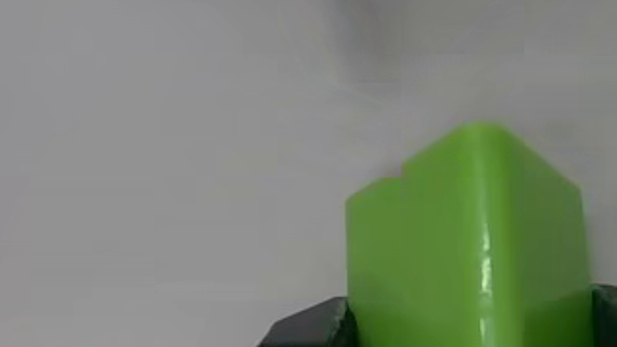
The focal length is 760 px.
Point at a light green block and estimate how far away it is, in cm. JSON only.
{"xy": [469, 272], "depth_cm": 8.2}
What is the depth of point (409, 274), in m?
0.09
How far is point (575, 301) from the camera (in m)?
0.09
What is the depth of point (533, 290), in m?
0.08
